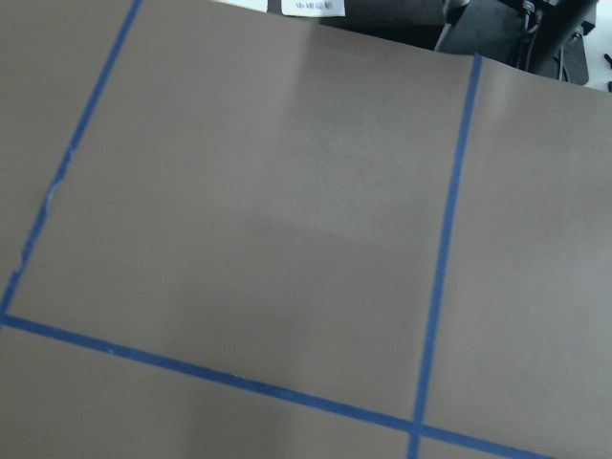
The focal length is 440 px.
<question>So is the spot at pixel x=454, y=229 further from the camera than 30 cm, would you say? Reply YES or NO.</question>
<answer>YES</answer>
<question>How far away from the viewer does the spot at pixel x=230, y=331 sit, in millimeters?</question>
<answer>422 mm</answer>
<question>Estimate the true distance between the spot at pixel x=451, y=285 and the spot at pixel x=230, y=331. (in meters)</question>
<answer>0.221 m</answer>
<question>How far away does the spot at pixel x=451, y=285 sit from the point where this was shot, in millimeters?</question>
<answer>440 mm</answer>
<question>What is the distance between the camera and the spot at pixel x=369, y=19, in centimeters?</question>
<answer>53.9 cm</answer>
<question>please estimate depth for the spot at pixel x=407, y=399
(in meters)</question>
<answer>0.411 m</answer>
